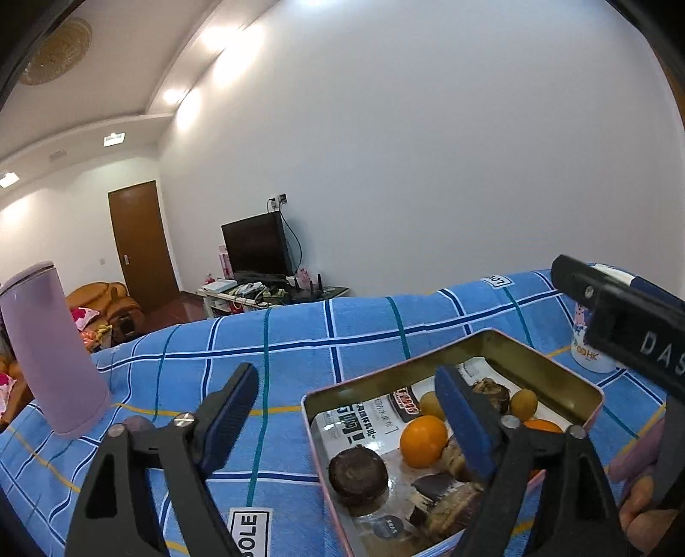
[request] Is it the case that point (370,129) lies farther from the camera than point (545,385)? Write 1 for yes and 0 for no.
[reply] 1
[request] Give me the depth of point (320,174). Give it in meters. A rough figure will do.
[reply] 1.47
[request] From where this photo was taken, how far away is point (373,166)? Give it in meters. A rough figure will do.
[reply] 1.25
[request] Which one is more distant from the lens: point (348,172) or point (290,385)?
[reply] point (348,172)
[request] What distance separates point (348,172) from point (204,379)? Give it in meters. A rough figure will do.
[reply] 1.35
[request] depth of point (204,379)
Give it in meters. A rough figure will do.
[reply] 0.27
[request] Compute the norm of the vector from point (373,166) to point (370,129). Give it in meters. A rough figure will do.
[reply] 0.21
